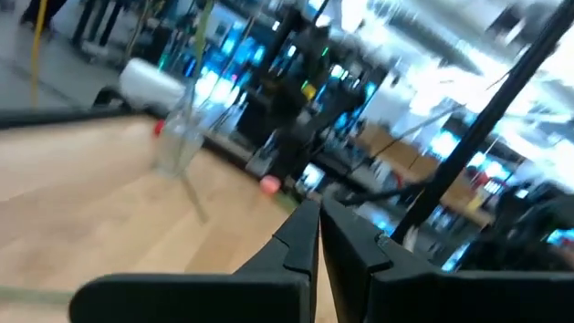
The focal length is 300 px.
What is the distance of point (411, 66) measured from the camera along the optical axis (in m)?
3.994

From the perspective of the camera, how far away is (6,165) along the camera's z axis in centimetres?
34.1

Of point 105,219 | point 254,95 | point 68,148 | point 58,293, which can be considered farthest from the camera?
point 254,95

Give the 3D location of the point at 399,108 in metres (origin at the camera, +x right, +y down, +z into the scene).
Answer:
(1.461, -0.695, 3.838)

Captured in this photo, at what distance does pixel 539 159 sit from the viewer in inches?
131.95

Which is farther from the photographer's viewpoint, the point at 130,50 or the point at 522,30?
the point at 130,50

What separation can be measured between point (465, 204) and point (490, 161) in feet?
4.879

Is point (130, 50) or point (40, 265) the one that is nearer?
point (40, 265)

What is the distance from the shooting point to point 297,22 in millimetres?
1241

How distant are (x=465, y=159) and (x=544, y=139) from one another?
3.635m

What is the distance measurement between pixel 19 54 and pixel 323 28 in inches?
141.80

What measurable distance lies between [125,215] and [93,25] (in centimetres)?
461.2

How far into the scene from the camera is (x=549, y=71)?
3.109 m

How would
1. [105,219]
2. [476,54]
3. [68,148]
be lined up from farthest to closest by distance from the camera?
[476,54] → [68,148] → [105,219]

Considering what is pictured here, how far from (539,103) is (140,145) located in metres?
4.242

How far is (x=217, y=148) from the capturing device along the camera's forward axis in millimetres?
772

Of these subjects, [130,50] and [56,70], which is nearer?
[56,70]

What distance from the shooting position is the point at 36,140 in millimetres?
411

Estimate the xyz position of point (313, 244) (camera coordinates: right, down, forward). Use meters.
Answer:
(0.006, 0.020, 0.071)

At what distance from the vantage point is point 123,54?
4.128m

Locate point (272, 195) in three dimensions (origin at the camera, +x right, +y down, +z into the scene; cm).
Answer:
(-3.6, 8.5, 73.8)

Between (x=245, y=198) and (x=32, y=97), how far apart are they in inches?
103.81

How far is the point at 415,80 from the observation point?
403.1 cm
